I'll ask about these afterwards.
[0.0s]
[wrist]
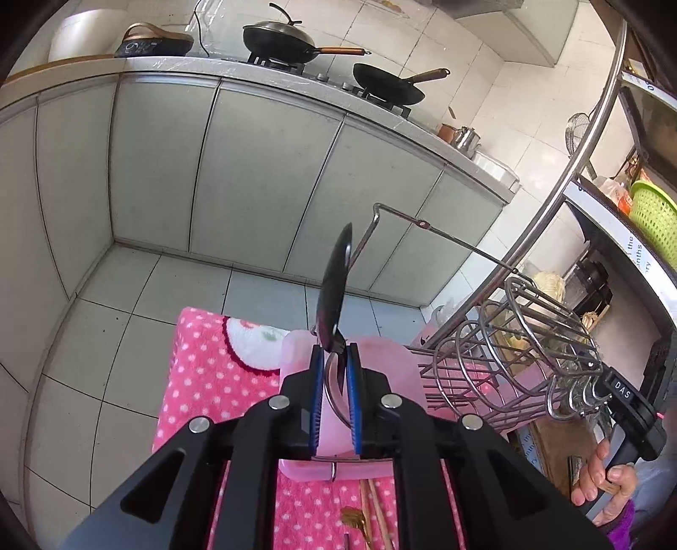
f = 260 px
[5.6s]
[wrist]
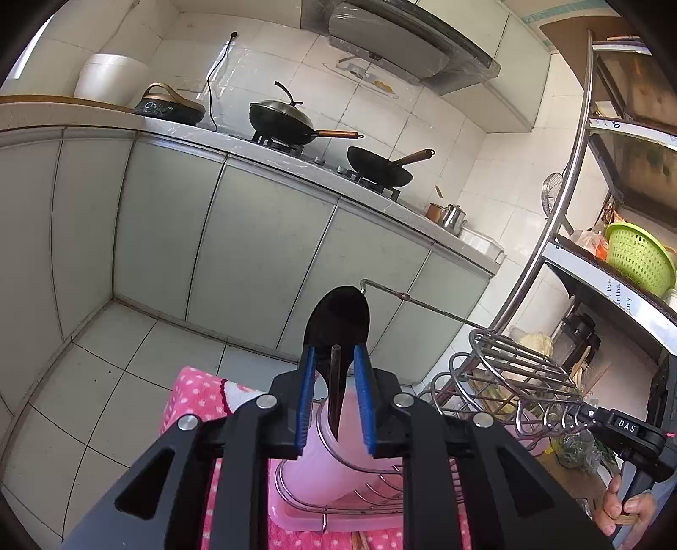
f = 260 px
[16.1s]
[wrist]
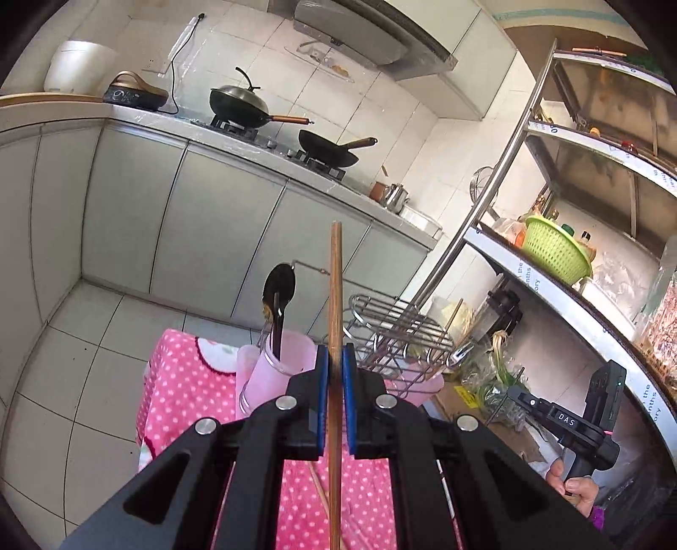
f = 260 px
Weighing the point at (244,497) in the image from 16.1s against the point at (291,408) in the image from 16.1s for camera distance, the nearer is the point at (244,497) in the image from 16.1s.
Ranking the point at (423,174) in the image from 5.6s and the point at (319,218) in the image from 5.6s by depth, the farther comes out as the point at (423,174) in the image from 5.6s.
